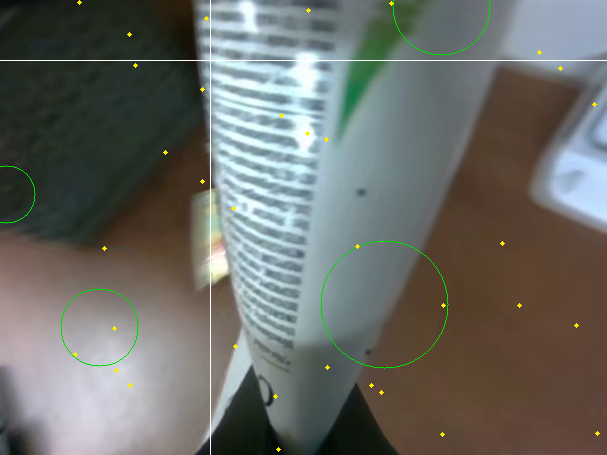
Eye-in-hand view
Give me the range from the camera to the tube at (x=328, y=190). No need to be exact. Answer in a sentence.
It's 6 centimetres away.

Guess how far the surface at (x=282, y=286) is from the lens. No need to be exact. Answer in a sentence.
It's 6 centimetres away.

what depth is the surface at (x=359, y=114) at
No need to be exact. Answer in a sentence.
The surface at (x=359, y=114) sits about 5 centimetres away.

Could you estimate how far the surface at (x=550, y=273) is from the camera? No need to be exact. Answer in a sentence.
The depth is 36 centimetres.

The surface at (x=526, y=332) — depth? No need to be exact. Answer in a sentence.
It's roughly 35 centimetres from the lens.

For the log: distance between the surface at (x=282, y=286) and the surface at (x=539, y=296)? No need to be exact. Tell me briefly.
Around 37 centimetres.

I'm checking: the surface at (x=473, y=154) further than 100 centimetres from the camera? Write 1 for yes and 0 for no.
0

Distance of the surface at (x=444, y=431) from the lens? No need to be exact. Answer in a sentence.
I'd estimate 34 centimetres.

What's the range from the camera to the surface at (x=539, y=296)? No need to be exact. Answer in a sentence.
The camera is 36 centimetres from the surface at (x=539, y=296).

